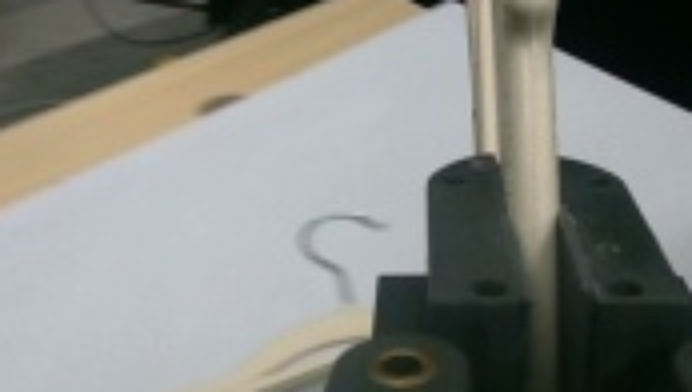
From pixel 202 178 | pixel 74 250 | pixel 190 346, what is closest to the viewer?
pixel 190 346

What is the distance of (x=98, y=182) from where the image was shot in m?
0.555

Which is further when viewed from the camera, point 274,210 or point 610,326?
point 274,210

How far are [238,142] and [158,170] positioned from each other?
57 mm

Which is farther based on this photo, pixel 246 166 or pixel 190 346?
pixel 246 166

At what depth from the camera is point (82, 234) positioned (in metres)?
0.519

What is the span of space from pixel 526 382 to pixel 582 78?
637mm

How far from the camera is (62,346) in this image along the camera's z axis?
1.492ft

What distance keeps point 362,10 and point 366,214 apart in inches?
12.07

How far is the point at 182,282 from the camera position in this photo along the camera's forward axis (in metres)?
0.493

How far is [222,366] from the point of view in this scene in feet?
1.476

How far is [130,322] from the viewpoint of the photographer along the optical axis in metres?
0.469

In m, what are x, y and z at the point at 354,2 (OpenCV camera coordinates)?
(0.009, -0.179, 0.802)

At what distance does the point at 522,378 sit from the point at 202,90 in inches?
24.14

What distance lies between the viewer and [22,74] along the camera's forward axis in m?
1.849

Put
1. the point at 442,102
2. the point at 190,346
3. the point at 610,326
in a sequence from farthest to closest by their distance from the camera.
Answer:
1. the point at 442,102
2. the point at 190,346
3. the point at 610,326

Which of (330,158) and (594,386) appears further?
(330,158)

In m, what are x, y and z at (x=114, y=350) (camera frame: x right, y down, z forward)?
(-0.115, 0.077, 0.455)

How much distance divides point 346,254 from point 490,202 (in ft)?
1.371

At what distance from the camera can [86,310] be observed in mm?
474

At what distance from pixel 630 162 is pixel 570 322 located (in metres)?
0.550

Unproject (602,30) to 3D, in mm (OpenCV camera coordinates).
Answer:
(374, -242, 1227)

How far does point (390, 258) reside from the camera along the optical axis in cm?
51.6
